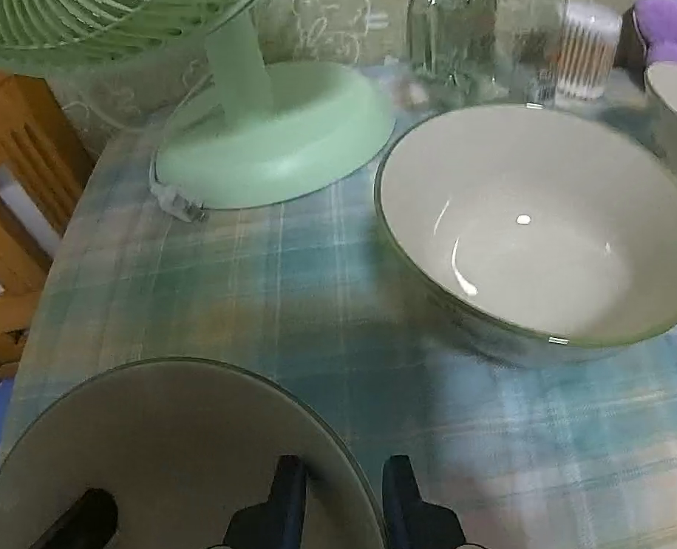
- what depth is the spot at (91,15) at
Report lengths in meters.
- 0.142m.
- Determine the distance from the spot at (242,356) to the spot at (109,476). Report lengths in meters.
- 0.087m.
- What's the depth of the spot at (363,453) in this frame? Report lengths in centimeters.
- 16.5cm.
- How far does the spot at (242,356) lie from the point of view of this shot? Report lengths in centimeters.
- 20.1cm.
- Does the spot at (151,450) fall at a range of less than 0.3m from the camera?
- Yep.
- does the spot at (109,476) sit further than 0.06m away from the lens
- Yep.
